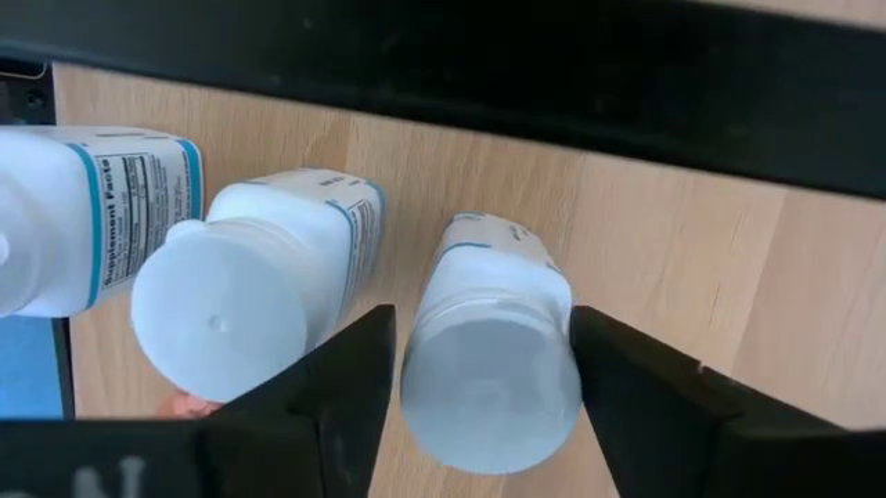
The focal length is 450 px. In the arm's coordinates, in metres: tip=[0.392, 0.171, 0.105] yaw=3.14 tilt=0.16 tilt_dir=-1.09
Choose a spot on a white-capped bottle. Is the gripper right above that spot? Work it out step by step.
White-capped bottle: at (492, 365)
Where the gripper would land: (483, 322)
Offset right in the picture ≈ 0.002 m
Offset up in the picture ≈ -0.001 m
Picture right, in the arm's axes = (cos(yaw), sin(yaw)) = (cos(3.14), sin(3.14)) = (-1.000, 0.002)
Picture up, in the arm's axes = (-sin(yaw), cos(yaw)) = (-0.002, -1.000)
Move = offset right × picture right + offset up × picture up = 0.002 × (-1.000, 0.002) + (-0.001) × (-0.002, -1.000) = (-0.002, 0.001) m
Goal = tip + move = (0.392, 0.171) + (-0.002, 0.001) = (0.390, 0.172) m
Distance to move = √((-0.002)² + 0.001²) = 0.002 m
Lined up (within 0.02 m)? 0.002 < 0.02, so yes
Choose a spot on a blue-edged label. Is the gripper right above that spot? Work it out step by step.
Blue-edged label: at (97, 213)
Where the gripper would land: (483, 322)
Offset right in the picture ≈ -0.105 m
Offset up in the picture ≈ 0.024 m
Picture right, in the arm's axes = (cos(yaw), sin(yaw)) = (cos(3.14), sin(3.14)) = (-1.000, 0.002)
Picture up, in the arm's axes = (-sin(yaw), cos(yaw)) = (-0.002, -1.000)
Move = offset right × picture right + offset up × picture up = -0.105 × (-1.000, 0.002) + 0.024 × (-0.002, -1.000) = (0.105, -0.024) m
Goal = tip + move = (0.392, 0.171) + (0.105, -0.024) = (0.497, 0.147) m
Distance to move = √(0.105² + (-0.024)²) = 0.108 m
Lined up (within 0.02 m)? 0.108 ≥ 0.02, so no
